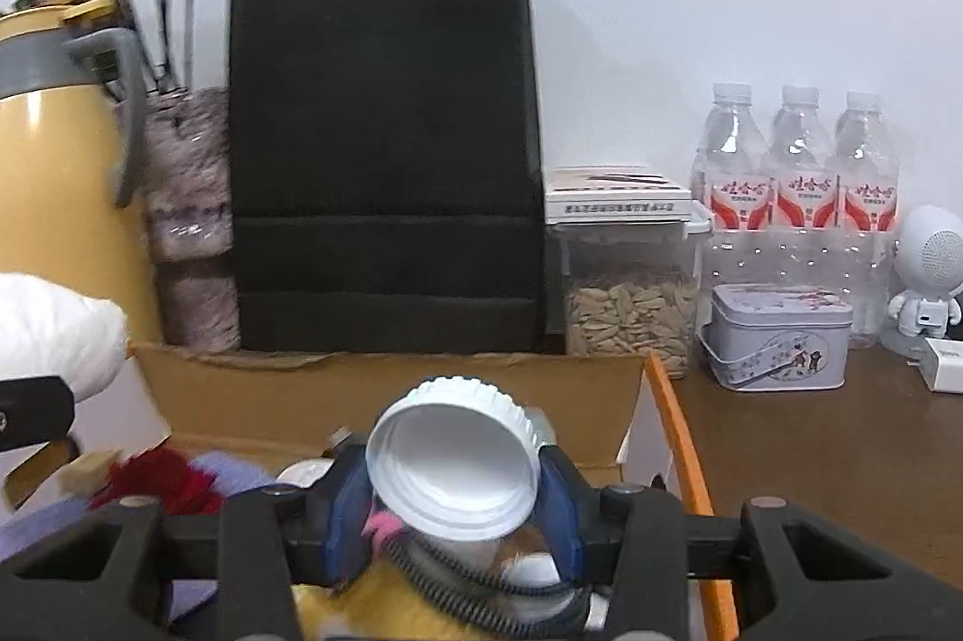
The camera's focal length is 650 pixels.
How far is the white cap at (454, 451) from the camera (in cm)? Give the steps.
Physical span ≈ 3.6 cm
Edges: (442, 542), (464, 378)
Span in pixels = sqrt((464 - 442)^2 + (542 - 378)^2) = 165 px
Distance = focal length * physical span / span in pixels = 650 * 3.6 / 165 = 14.2 cm
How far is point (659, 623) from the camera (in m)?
0.06
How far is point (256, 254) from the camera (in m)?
0.54
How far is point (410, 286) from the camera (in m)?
0.51
